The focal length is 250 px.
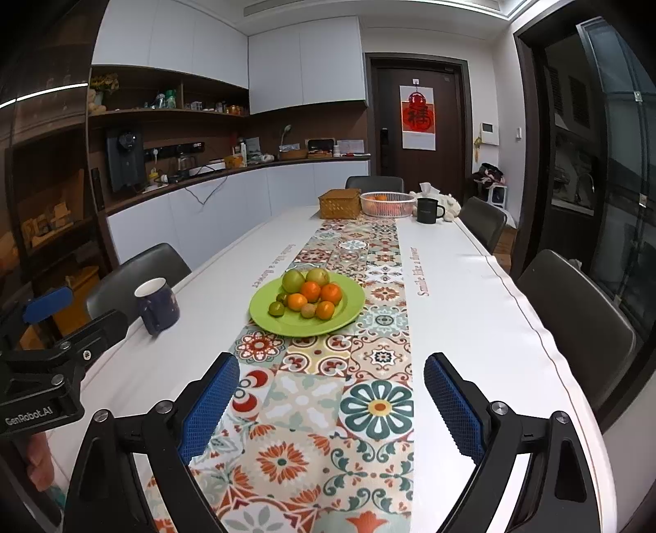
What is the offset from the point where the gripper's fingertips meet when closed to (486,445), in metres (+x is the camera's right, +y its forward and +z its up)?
(0.046, -0.075, -0.013)

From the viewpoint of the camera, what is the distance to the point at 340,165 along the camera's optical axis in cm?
189.6

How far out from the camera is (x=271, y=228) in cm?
98.6

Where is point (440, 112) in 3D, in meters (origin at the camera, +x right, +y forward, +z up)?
(1.038, 1.845, 1.617)

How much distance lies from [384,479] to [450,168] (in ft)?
8.384

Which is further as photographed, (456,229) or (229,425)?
(456,229)

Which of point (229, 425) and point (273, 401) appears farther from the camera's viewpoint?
point (273, 401)

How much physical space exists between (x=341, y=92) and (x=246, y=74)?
87.8cm

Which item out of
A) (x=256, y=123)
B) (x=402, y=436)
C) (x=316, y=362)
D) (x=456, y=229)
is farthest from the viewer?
(x=256, y=123)

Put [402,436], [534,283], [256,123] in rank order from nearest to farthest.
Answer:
[402,436] < [534,283] < [256,123]

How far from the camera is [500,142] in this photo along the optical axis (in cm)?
164.5

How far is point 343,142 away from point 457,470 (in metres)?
2.314

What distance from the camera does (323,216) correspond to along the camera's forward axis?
1.037 metres

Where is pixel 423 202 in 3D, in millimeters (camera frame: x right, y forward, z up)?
(361, 915, 313)

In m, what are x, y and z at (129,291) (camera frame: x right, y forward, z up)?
(-0.514, 0.491, -0.023)

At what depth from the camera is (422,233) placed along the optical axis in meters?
0.836

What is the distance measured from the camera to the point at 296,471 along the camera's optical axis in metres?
0.208

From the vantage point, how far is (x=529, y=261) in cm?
156.5

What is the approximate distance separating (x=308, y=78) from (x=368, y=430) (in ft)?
7.351

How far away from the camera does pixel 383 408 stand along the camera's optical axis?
0.905 ft

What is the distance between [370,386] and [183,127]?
2.054 m

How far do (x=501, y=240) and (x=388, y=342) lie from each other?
1943 millimetres

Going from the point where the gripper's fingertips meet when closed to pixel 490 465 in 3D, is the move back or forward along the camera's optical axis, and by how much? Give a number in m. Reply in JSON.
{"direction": "back", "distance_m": 0.085}

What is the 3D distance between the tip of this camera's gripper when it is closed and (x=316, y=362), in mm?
239

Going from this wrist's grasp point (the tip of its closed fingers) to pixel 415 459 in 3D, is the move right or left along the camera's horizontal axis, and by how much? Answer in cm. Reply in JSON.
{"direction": "right", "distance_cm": 8.8}

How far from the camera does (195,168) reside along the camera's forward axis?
126.8 centimetres

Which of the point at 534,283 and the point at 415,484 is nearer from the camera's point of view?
the point at 415,484
